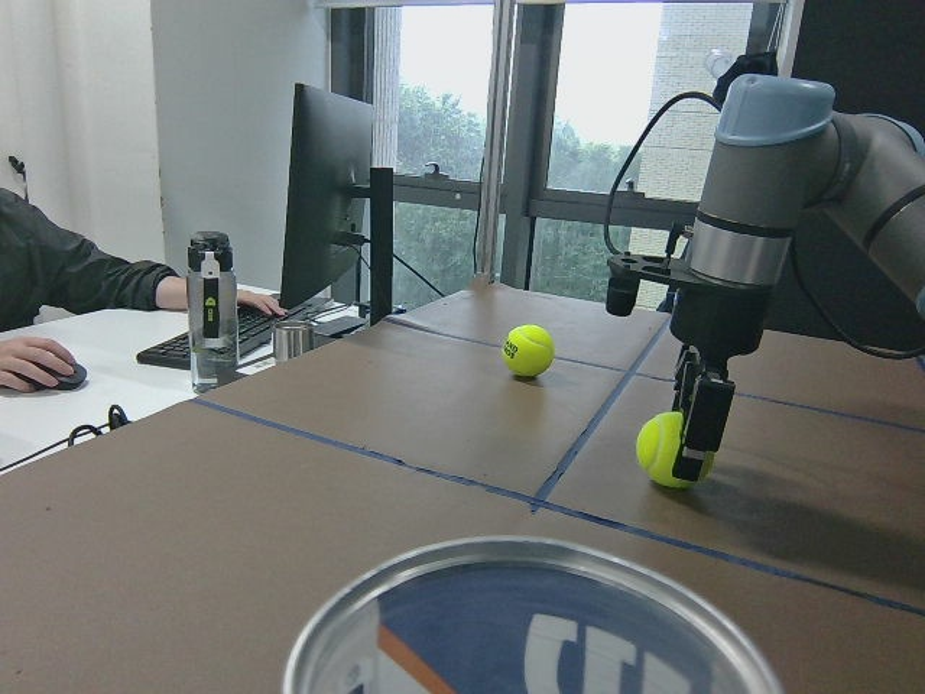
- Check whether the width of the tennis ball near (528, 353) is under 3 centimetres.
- No.
